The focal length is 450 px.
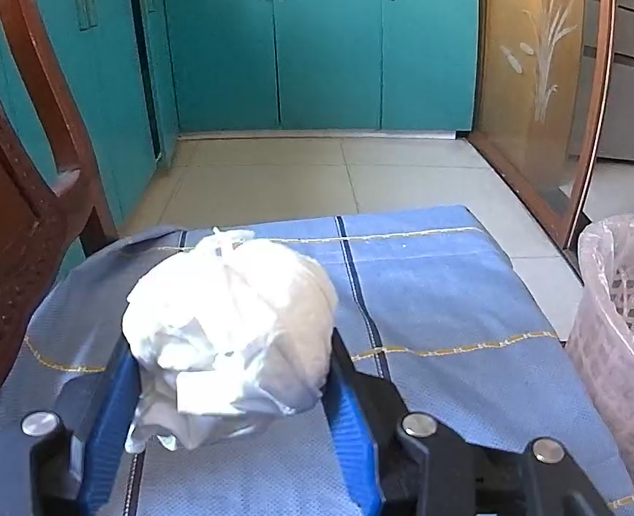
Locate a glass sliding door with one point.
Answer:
[531,14]

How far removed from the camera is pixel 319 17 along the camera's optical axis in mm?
1569

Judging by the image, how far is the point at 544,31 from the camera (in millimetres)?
1179

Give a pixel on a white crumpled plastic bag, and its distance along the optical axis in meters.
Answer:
[232, 336], 0.093 meters

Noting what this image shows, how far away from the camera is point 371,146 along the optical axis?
179.4cm

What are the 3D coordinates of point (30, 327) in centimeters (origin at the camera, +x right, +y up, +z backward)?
(-21.6, -5.8, -29.1)

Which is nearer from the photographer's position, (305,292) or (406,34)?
(305,292)

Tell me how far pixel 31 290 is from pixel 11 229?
0.04m

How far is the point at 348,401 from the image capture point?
0.09 meters

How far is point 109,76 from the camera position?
40.73 inches

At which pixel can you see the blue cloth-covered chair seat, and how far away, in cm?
[451,314], 36.0 cm

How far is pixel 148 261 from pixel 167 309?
1.130ft

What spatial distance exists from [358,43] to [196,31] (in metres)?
0.65

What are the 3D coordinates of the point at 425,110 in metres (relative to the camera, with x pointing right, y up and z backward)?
(0.482, 0.613, -1.817)

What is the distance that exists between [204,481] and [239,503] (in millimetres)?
27

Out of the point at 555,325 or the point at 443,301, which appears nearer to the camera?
the point at 443,301

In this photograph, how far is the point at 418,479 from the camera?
68 millimetres

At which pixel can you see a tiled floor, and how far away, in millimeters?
[319, 175], 1569 millimeters

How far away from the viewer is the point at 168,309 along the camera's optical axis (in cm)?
9.6

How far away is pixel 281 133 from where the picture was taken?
6.033 feet

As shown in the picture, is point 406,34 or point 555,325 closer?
point 555,325
